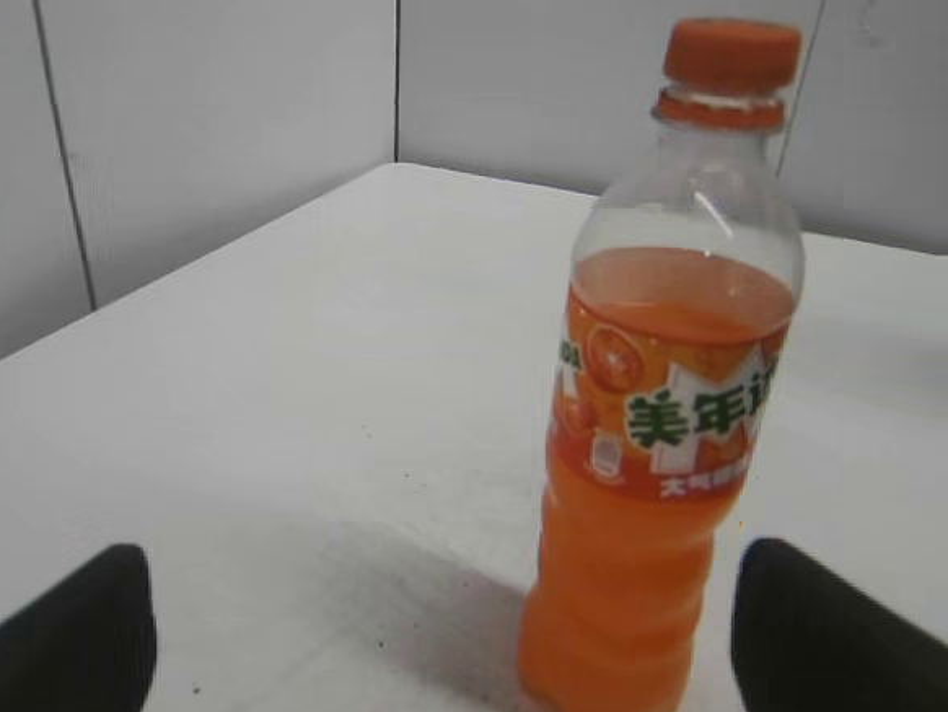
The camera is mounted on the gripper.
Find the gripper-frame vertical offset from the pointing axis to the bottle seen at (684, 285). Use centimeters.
Up 2.1 centimeters.
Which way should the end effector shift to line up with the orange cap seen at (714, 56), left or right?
Right.
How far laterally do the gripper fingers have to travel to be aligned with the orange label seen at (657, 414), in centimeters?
Right 5.8 centimeters.
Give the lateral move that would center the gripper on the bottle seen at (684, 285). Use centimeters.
Right 6.2 centimeters.
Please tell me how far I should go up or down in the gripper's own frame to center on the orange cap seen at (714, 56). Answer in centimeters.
Up 7.5 centimeters.
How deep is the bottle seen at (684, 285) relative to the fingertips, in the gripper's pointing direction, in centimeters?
Roughly 9.9 centimeters.
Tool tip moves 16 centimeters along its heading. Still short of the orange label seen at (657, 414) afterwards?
No.
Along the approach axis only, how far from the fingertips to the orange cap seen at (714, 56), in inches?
Roughly 4.5 inches.
